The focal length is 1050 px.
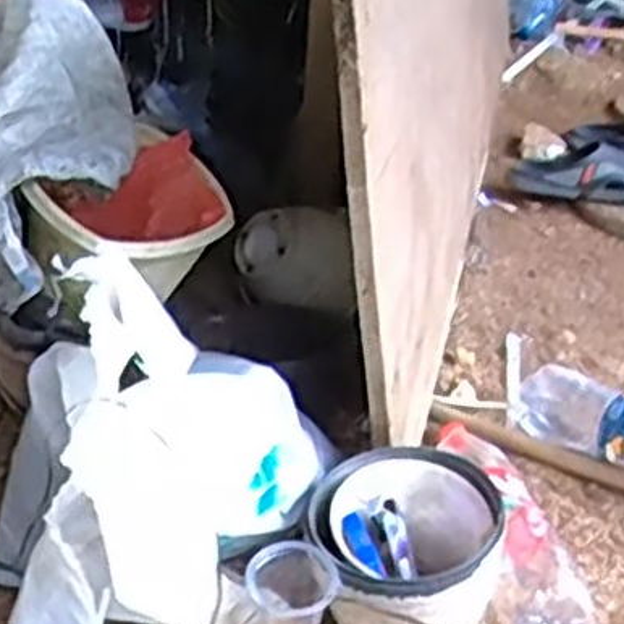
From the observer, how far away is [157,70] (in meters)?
1.755

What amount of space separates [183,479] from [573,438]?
23.88 inches

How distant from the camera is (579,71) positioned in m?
2.588

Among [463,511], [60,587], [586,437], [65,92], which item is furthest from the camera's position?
[586,437]

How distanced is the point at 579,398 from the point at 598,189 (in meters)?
0.614

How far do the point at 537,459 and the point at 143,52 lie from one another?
38.90 inches

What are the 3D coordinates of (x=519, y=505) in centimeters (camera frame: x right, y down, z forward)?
(21.7, 20.1, 110.4)

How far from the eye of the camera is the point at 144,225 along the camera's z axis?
3.888ft

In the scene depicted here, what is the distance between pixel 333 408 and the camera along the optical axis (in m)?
1.365

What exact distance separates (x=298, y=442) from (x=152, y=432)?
226mm

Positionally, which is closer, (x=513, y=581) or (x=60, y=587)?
(x=60, y=587)

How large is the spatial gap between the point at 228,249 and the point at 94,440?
0.638m

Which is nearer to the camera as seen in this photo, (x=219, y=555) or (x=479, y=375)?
(x=219, y=555)

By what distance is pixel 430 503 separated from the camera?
1.020 m

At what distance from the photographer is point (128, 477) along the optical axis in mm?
836

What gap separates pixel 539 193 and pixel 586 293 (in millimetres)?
286

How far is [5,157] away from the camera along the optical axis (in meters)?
1.061

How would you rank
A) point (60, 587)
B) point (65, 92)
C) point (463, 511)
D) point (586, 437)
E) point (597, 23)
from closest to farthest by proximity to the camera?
point (60, 587)
point (463, 511)
point (65, 92)
point (586, 437)
point (597, 23)

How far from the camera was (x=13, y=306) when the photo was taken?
115.6 centimetres

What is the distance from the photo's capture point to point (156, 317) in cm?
91.8

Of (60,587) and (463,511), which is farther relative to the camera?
(463,511)

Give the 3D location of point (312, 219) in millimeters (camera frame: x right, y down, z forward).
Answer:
(1, -121, 1362)

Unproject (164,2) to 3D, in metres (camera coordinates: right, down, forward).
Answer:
(-0.236, -0.495, 1.665)
